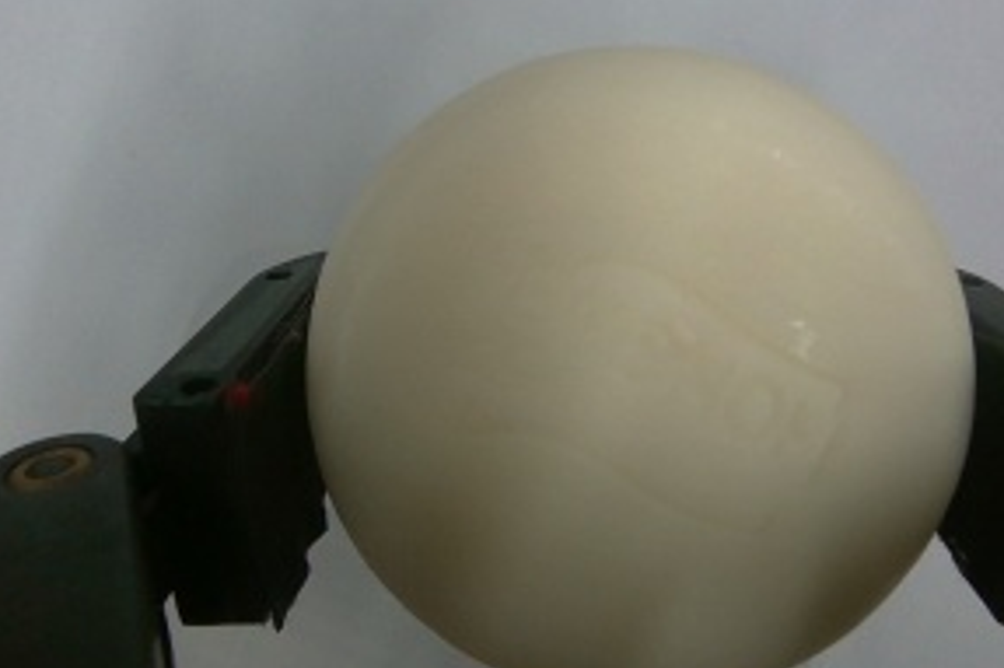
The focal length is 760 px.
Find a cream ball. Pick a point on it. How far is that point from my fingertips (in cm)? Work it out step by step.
Where the fingertips would meet: pixel (607, 330), depth ~ 11.4 cm
Cream ball: pixel (641, 365), depth ~ 6.0 cm
Forward = object depth - fingertip depth = 6.0 - 11.4 = -5.4 cm
Right of the fingertips ~ -0.2 cm
Down from the fingertips ~ -0.1 cm
Straight-line distance = sqrt(forward**2 + right**2 + down**2) = sqrt((-5.4)**2 + (-0.2)**2 + (-0.1)**2) = 5.4 cm
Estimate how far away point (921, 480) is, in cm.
6.6
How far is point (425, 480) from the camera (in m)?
0.065
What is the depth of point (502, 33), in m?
0.156
